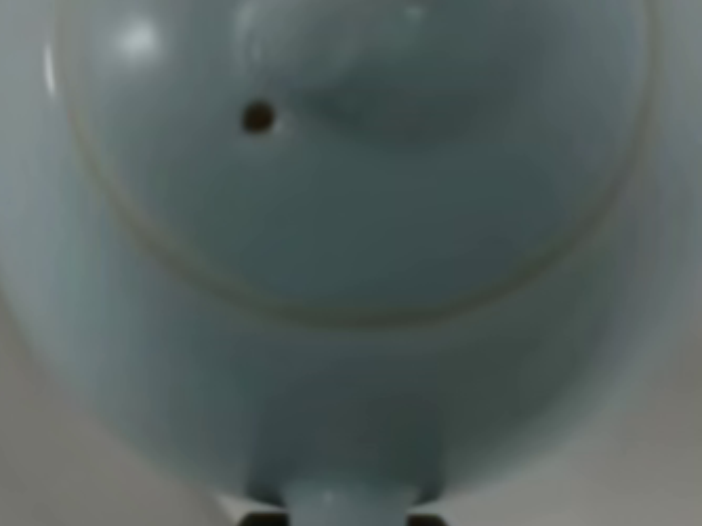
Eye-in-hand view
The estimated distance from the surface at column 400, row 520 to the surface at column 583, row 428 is 14.2 centimetres.
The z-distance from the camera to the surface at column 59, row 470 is 34.2 centimetres.
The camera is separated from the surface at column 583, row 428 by 24.8 centimetres.
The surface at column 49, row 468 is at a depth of 34.3 centimetres.
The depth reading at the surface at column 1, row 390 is 33.9 centimetres.
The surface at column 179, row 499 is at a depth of 32.5 centimetres.
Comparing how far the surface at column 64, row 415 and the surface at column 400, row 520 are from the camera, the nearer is the surface at column 400, row 520.
